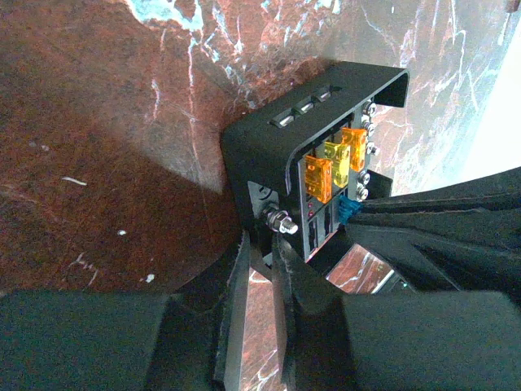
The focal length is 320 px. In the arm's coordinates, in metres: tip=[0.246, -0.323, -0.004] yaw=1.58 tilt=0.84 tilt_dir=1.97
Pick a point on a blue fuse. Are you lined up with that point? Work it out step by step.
Blue fuse: pixel (350, 208)
Going straight down, the gripper lands at: (248, 234)
Offset right in the image ≈ 0.042 m
Offset up in the image ≈ 0.008 m
Image right, in the arm's axes = (cos(yaw), sin(yaw)) = (cos(1.58), sin(1.58)) = (-0.009, 1.000)
Image up, in the arm's axes = (-sin(yaw), cos(yaw)) = (-1.000, -0.009)
Move = offset right * image right + offset up * image up = 0.042 * (-0.009, 1.000) + 0.008 * (-1.000, -0.009) = (-0.008, 0.042) m
Target = tip + move = (0.246, -0.323) + (-0.008, 0.042) = (0.238, -0.281) m
Length of the move = sqrt((-0.008)^2 + 0.042^2) = 0.043 m
Lined up (within 0.02 m)? 0.043 >= 0.02, so no
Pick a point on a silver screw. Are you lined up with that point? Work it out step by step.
Silver screw: pixel (279, 221)
Going straight down, the gripper lands at: (248, 234)
Offset right in the image ≈ 0.001 m
Offset up in the image ≈ 0.017 m
Image right, in the arm's axes = (cos(yaw), sin(yaw)) = (cos(1.58), sin(1.58)) = (-0.009, 1.000)
Image up, in the arm's axes = (-sin(yaw), cos(yaw)) = (-1.000, -0.009)
Move = offset right * image right + offset up * image up = 0.001 * (-0.009, 1.000) + 0.017 * (-1.000, -0.009) = (-0.017, 0.001) m
Target = tip + move = (0.246, -0.323) + (-0.017, 0.001) = (0.229, -0.322) m
Length of the move = sqrt((-0.017)^2 + 0.001^2) = 0.017 m
Lined up (within 0.02 m)? 0.017 < 0.02, so yes
